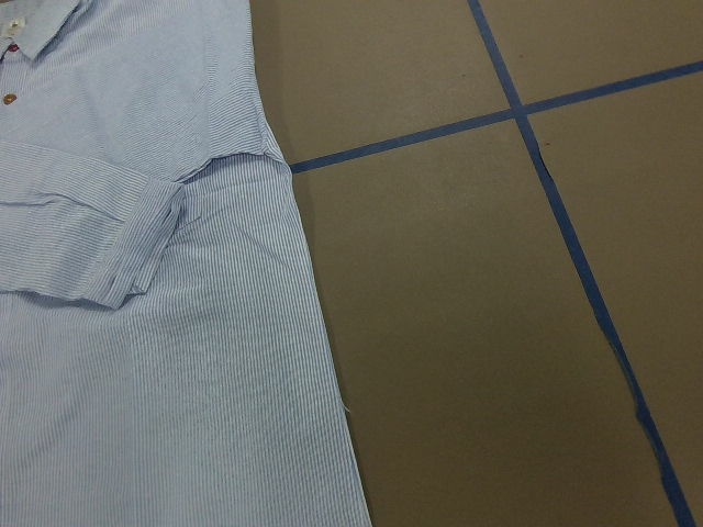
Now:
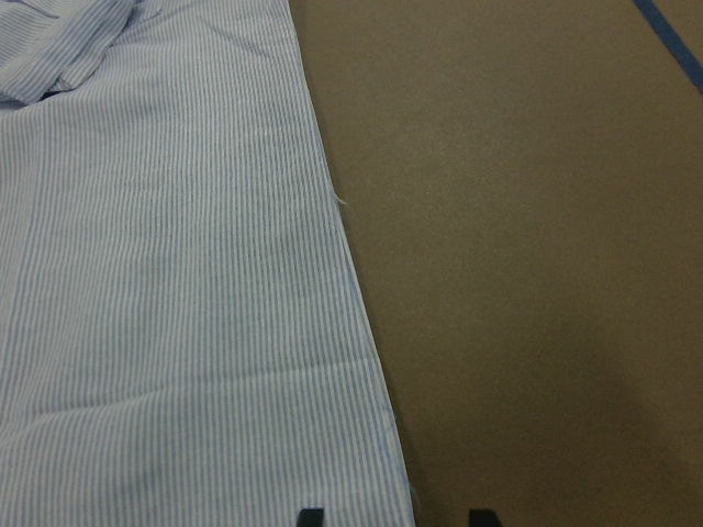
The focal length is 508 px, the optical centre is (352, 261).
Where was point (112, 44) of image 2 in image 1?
[167, 245]
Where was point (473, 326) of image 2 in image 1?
[430, 506]
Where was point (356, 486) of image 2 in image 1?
out of view
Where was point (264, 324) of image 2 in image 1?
[299, 502]
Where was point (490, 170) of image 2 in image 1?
[445, 381]
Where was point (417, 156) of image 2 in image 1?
[397, 366]
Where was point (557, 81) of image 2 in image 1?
[496, 302]
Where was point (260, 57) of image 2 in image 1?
[282, 267]
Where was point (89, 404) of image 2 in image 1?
out of view
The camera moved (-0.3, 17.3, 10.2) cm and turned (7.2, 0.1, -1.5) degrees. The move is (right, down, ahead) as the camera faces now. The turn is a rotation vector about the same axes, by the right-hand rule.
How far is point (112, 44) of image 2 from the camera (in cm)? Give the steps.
In image 1: (167, 245)
Lens distortion: small
Without the rotation = (167, 245) rotated by (-7.2, -0.1, 1.5) degrees = (165, 304)
Disparity in y = 304 - 44 = 260 px
Pixels from centre = 304 - 261 = 43 px
Depth = (focal length * move down - pixels from centre * move ahead) / disparity = (508 * 17.3 - 43 * 10.2) / 260 = (8788.4 - 438.6) / 260 = 8349.8 / 260 = 32.1 cm
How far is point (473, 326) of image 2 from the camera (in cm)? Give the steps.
In image 1: (430, 506)
Lens distortion: small
Without the rotation = (430, 506) rotated by (-7.2, -0.1, 1.5) degrees = (427, 592)
Disparity in y = 592 - 326 = 266 px
Pixels from centre = 592 - 261 = 331 px
Depth = (focal length * move down - pixels from centre * move ahead) / disparity = (508 * 17.3 - 331 * 10.2) / 266 = (8788.4 - 3376.2) / 266 = 5412.2 / 266 = 20.3 cm
